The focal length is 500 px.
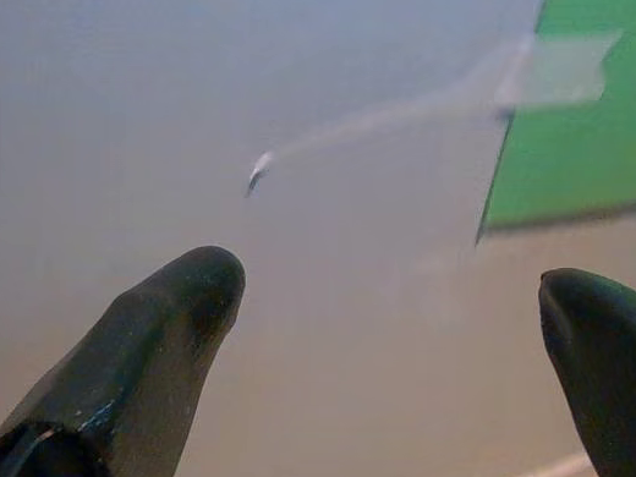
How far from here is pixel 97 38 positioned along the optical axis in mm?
219

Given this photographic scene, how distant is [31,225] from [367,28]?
0.20 metres

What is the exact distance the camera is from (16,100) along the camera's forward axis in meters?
0.22

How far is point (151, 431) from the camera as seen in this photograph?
0.226 feet

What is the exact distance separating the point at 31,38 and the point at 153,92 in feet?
0.17

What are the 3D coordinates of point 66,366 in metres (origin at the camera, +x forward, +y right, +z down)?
(0.065, -0.032, 0.016)

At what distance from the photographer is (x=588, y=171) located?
0.38 m

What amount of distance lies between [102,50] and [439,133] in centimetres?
19.5

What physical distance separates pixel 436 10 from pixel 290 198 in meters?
0.13

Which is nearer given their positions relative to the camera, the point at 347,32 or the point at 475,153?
the point at 347,32

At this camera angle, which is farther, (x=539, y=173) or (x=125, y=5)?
(x=539, y=173)

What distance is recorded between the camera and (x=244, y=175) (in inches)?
11.12

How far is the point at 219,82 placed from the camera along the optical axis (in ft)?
0.81

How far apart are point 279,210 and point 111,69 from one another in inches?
4.72

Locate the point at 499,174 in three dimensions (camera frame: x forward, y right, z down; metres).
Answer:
(0.350, 0.130, -0.046)

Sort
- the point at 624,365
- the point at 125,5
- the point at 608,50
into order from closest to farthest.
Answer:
1. the point at 624,365
2. the point at 125,5
3. the point at 608,50

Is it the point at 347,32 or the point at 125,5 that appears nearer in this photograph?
the point at 125,5

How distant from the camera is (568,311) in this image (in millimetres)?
87

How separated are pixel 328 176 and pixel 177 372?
9.28 inches

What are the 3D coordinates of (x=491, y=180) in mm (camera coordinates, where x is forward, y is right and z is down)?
(352, 124, -42)

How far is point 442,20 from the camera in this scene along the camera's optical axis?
26.8 cm

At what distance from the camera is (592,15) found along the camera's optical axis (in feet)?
0.97

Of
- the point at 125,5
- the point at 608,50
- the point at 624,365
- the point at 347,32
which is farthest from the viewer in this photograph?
the point at 608,50
